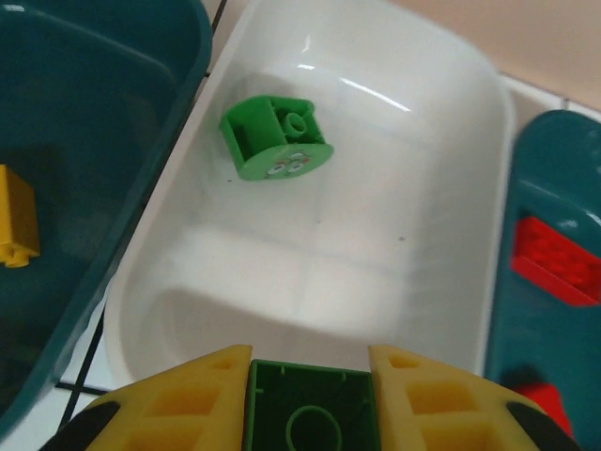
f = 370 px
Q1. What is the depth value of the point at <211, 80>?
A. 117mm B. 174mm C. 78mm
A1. B. 174mm

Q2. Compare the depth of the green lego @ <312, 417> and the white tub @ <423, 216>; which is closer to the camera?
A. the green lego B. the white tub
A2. A. the green lego

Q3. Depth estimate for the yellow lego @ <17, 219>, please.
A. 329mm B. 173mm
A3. B. 173mm

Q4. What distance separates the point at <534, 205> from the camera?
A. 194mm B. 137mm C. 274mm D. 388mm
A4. C. 274mm

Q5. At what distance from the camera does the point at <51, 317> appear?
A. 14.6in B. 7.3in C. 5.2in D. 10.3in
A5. B. 7.3in

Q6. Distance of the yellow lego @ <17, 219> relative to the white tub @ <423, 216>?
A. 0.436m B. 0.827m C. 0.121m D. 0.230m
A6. D. 0.230m

